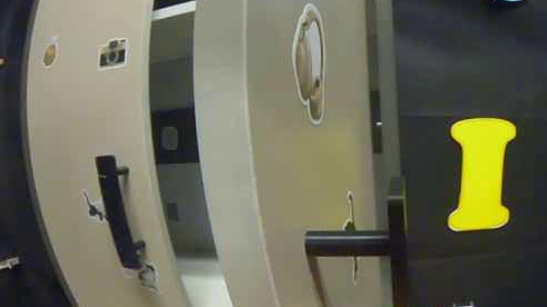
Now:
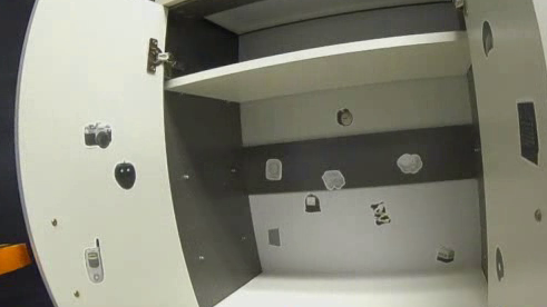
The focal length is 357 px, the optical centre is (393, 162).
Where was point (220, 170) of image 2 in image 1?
hidden
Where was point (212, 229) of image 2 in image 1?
hidden
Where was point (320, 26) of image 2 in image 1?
out of view
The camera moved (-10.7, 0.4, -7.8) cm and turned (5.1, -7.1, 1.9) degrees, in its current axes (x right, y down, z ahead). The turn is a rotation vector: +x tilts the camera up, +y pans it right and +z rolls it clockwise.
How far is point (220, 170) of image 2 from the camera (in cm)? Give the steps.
Same point in image 1: hidden, so can't triangulate
Estimated depth ≈ 63.1 cm
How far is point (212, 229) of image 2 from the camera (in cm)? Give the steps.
Same point in image 1: hidden, so can't triangulate
Estimated depth ≈ 58.2 cm
